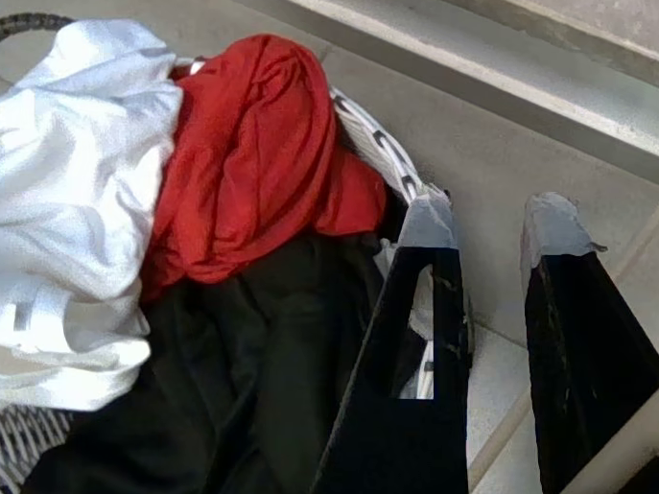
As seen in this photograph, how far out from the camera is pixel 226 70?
40.4 centimetres

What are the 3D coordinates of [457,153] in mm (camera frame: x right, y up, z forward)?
(158, 113, 743)

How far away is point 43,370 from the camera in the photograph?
398mm

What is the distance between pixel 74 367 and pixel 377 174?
0.241 m

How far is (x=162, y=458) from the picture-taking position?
1.492 ft

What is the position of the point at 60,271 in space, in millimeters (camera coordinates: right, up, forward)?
(-148, -14, 383)

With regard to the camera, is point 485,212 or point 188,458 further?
point 485,212

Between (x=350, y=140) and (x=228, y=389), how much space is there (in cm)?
19.0

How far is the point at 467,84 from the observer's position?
2.305 feet

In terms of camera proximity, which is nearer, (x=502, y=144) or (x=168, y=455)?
(x=168, y=455)

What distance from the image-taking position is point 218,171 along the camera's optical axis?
1.313ft

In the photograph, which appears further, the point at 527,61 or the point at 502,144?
the point at 502,144

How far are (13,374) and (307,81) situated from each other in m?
0.249

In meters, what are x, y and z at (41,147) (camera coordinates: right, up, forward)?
(-0.161, 0.057, 0.389)

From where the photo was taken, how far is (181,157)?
1.306 feet

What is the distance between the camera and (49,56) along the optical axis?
458 mm

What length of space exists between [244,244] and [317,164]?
0.071m

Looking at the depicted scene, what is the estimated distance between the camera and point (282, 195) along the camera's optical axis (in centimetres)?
41.0

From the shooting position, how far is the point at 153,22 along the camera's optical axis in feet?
2.980

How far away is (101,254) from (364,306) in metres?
0.162

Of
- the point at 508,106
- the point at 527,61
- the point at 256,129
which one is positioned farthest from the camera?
the point at 508,106

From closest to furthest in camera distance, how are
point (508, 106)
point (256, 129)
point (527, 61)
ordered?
point (256, 129) → point (527, 61) → point (508, 106)

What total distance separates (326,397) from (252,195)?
0.135 metres
